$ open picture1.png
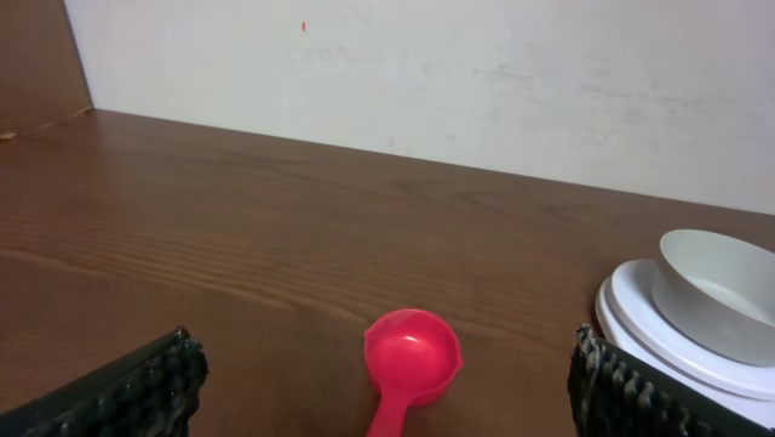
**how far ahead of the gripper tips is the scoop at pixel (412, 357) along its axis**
About 147 mm.

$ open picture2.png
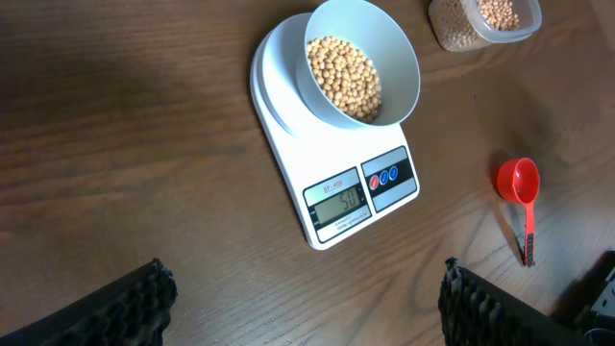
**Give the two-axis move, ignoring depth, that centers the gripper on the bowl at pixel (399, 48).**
Right: 87 mm, up: 48 mm.

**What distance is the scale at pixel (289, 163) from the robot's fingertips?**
About 200 mm.

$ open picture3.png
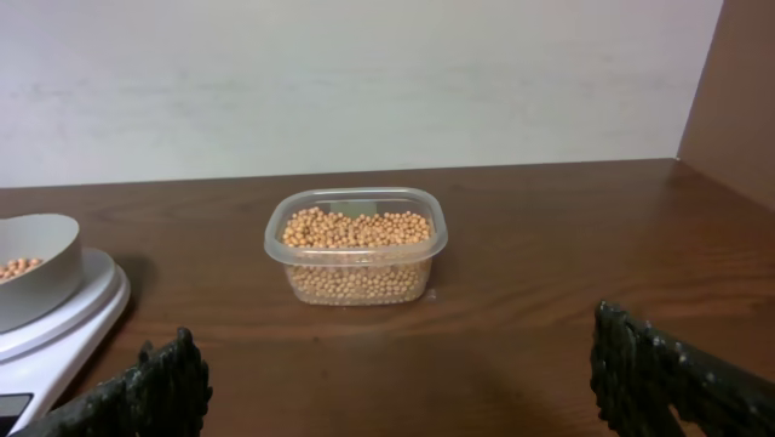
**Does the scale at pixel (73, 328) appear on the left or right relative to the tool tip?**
Left.

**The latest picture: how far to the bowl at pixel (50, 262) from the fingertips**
About 325 mm.

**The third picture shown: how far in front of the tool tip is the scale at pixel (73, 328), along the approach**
About 178 mm.

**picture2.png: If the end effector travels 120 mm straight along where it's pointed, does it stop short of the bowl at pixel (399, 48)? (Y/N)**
Y.

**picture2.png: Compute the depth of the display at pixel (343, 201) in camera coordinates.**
About 312 mm.

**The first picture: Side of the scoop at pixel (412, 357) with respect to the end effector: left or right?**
Right.

